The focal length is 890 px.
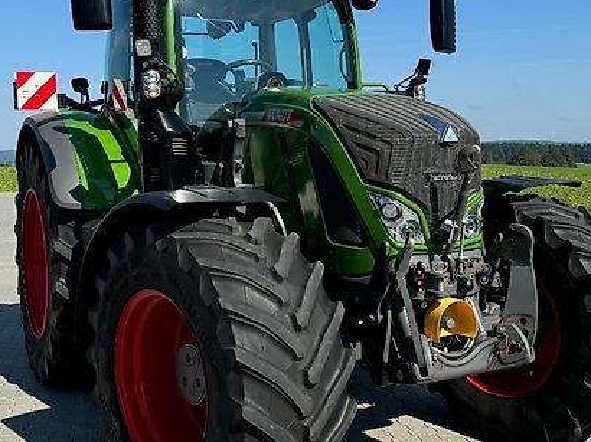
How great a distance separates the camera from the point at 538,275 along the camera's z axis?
446 centimetres

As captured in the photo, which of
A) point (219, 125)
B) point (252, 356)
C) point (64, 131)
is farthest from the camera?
point (64, 131)

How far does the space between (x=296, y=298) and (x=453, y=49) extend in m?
2.71

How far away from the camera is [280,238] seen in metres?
3.65

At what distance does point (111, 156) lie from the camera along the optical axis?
18.5 ft

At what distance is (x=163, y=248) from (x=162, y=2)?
1.75 meters

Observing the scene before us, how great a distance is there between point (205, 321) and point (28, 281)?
354 centimetres

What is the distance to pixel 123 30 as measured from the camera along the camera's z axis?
18.8 ft

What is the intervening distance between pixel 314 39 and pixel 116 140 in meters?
1.44

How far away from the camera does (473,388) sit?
4839 millimetres

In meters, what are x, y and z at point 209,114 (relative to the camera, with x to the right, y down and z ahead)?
(-0.47, -0.59, 4.95)

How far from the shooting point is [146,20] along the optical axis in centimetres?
471

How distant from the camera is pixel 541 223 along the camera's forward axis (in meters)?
4.44

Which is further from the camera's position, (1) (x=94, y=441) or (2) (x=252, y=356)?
(1) (x=94, y=441)

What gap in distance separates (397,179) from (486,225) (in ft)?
3.30

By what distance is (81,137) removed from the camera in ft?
19.5

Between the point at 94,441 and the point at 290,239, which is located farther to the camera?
the point at 94,441

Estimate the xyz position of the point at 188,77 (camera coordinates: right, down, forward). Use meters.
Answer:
(-0.60, -0.80, 4.98)

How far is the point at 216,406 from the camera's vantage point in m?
3.36

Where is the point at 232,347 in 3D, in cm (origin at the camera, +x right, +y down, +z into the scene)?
(-22, 45, 323)

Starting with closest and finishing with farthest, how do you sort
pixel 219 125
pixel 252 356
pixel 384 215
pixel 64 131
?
pixel 252 356 → pixel 384 215 → pixel 219 125 → pixel 64 131

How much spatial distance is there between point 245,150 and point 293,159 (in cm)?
42

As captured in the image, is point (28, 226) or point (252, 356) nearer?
point (252, 356)
